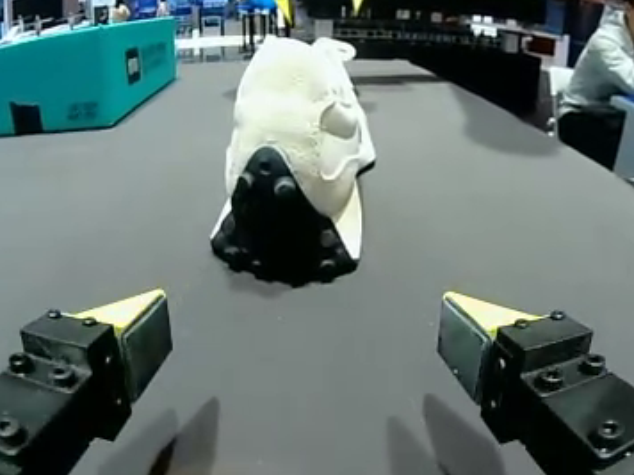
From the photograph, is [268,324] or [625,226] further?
[625,226]

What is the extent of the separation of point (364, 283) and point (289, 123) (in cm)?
9.8

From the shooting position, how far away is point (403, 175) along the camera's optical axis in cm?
33.6

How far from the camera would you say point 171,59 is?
0.681 metres

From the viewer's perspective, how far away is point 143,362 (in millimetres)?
88

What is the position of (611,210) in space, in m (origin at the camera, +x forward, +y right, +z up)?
(0.268, 0.268, 0.010)

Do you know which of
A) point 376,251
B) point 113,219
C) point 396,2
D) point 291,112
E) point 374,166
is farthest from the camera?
point 396,2

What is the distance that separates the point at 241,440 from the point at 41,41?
1.740 feet

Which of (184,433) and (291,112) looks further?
(291,112)

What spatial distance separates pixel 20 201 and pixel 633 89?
166.2cm

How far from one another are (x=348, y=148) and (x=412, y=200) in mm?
116

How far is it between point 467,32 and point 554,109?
4.333ft

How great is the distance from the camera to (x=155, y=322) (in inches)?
3.69

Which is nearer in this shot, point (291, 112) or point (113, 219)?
point (291, 112)

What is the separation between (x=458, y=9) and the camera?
2263mm

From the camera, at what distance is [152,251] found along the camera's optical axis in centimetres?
23.2

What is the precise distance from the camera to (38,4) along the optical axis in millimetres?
3709

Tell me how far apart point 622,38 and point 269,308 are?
5.414 ft

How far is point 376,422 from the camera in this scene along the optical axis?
5.47 inches

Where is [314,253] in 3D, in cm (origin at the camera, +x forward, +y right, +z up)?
(20.5, -0.1, -0.9)

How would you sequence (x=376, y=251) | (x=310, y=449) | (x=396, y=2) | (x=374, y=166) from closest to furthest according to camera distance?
1. (x=310, y=449)
2. (x=376, y=251)
3. (x=374, y=166)
4. (x=396, y=2)

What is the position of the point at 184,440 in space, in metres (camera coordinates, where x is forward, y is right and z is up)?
(0.128, -0.051, -0.083)

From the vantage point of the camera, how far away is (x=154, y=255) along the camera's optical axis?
22.8cm
